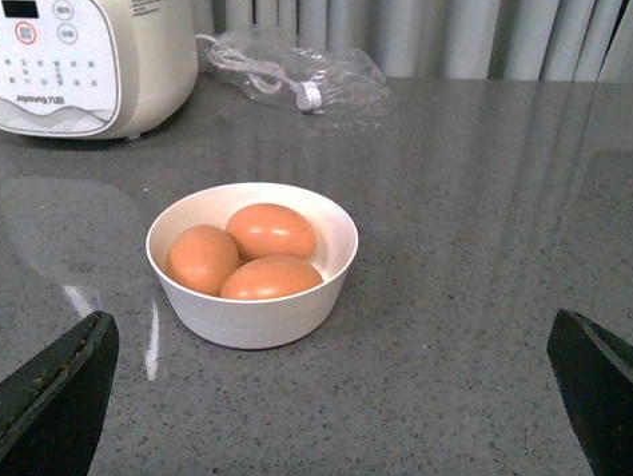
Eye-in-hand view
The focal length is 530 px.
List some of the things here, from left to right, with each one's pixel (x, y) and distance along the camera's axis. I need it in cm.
1. brown egg: [200, 258]; 29.5 cm
2. white bowl: [231, 324]; 26.7 cm
3. brown egg: [258, 230]; 32.6 cm
4. clear plastic bag: [267, 66]; 64.2 cm
5. white power cable: [267, 78]; 63.5 cm
6. brown egg: [270, 277]; 27.6 cm

